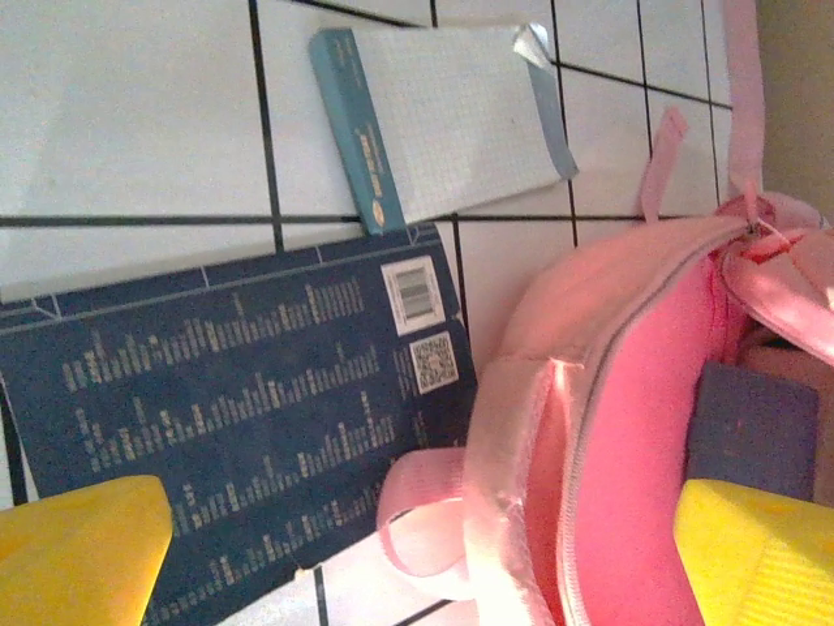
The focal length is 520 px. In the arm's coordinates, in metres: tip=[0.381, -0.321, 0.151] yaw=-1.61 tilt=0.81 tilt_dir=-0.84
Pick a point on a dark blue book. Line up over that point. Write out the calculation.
Dark blue book: pixel (222, 391)
Spot straight below the gripper: (220, 422)
Error right in the picture ≈ 0.001 m
Error up in the picture ≈ 0.011 m
Picture right, in the arm's axes = (cos(yaw), sin(yaw)) = (cos(-1.61), sin(-1.61)) = (-0.039, -0.999)
Picture up, in the arm's axes = (-sin(yaw), cos(yaw)) = (0.999, -0.039)
Move = error right · picture right + error up · picture up = 0.001 · (-0.039, -0.999) + 0.011 · (0.999, -0.039) = (0.011, -0.001) m
Goal = tip + move = (0.381, -0.321) + (0.011, -0.001) = (0.392, -0.322) m
Distance to move = √(0.011² + (-0.001)²) = 0.011 m
Lined up before moving (within 0.02 m)? 0.011 < 0.02, so yes
